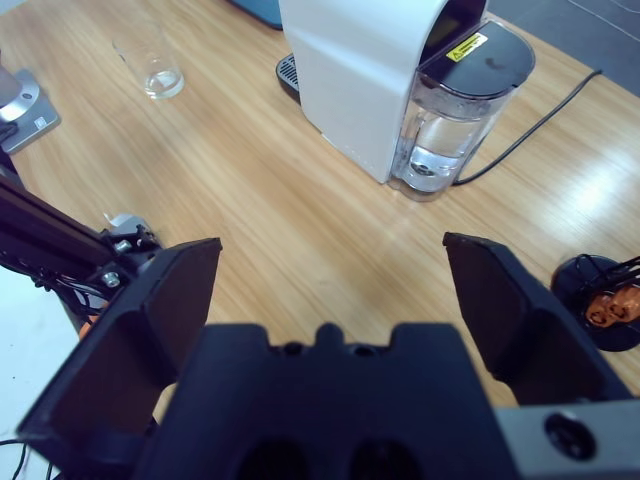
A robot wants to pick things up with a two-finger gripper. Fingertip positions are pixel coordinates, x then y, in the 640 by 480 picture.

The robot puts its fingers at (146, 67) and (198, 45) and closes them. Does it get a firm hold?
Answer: No

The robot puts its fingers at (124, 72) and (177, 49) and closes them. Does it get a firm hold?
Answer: Yes

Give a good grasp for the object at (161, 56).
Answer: [[120, 67], [174, 42]]

